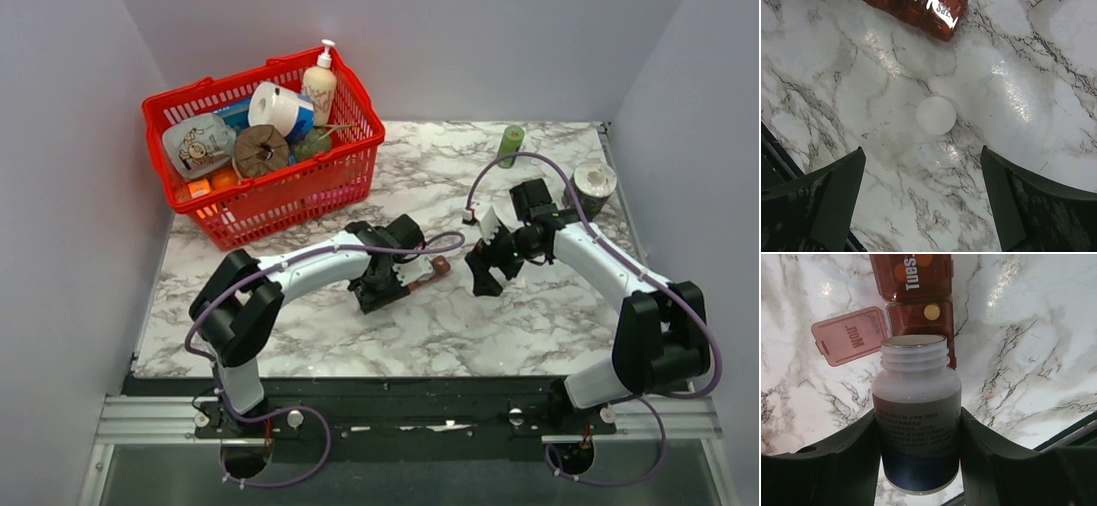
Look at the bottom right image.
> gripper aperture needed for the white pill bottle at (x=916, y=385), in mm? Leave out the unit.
46
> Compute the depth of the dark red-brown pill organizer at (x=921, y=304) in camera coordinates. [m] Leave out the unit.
0.116
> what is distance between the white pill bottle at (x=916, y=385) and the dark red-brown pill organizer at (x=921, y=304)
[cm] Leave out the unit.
5.0
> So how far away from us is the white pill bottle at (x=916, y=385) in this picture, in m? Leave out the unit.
0.096
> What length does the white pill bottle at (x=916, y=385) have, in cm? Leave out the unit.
8.8
